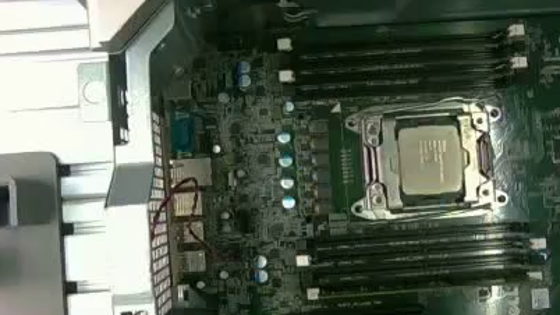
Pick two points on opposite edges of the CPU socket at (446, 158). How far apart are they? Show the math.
Physical span ~ 8.5 cm
Opposite edges: (363, 165), (494, 155)
Apparent span = sqrt((494 - 363)**2 + (165 - 155)**2) = 131 px
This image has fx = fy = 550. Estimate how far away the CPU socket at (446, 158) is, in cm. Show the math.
Depth = focal length * physical span / apparent span = 550 * 8.5 / 131 = 35.7 cm
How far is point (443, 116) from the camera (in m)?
0.357
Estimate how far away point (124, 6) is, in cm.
21.1
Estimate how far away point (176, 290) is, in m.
0.324
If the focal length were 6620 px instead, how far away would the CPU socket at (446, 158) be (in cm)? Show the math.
Depth = focal length * physical span / apparent span = 6620 * 8.5 / 131 = 429.5 cm
